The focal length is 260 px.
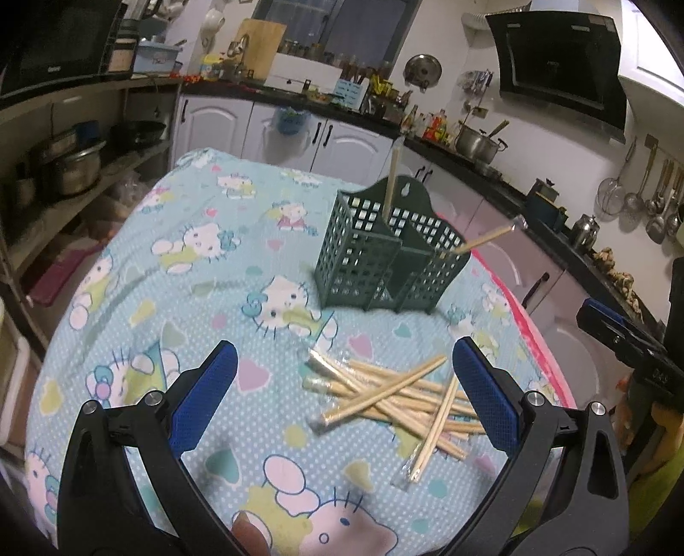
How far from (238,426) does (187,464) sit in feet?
0.18

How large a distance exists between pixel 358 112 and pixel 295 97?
0.52 metres

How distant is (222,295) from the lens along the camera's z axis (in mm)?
271

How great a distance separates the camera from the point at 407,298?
0.34 metres

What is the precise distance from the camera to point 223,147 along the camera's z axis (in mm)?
1224

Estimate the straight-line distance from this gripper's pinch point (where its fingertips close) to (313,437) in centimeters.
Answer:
11.7

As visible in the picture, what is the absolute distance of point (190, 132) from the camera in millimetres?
1114

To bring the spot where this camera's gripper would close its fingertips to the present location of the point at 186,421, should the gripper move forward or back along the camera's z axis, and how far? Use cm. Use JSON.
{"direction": "back", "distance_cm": 6.8}

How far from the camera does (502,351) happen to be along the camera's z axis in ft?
1.17

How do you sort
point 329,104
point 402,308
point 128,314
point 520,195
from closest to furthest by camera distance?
1. point 128,314
2. point 402,308
3. point 520,195
4. point 329,104

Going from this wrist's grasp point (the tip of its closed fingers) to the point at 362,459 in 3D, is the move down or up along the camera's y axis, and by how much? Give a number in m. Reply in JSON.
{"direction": "down", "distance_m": 0.123}

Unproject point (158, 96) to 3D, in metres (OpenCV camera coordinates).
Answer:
(-0.966, -0.926, 0.902)

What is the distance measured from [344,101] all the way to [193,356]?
6.295ft

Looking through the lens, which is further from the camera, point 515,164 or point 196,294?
point 515,164

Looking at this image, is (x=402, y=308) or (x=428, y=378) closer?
(x=428, y=378)

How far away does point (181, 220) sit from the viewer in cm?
34.9

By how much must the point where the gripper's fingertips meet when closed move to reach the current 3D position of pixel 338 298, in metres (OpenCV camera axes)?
(-0.003, -0.003, 0.187)

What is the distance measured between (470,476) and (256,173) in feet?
2.27

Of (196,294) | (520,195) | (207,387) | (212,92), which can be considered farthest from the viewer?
(520,195)

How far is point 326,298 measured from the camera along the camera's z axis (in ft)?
1.02

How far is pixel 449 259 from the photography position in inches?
12.48

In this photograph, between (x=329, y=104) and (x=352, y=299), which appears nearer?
(x=352, y=299)

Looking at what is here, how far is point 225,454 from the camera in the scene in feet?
0.49

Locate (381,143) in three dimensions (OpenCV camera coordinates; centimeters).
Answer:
(23.4, -75.1, 139.4)

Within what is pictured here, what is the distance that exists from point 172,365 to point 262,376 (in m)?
0.08

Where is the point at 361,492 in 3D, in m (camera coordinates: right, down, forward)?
(0.016, 0.174, 0.155)

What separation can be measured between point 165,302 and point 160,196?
0.869ft
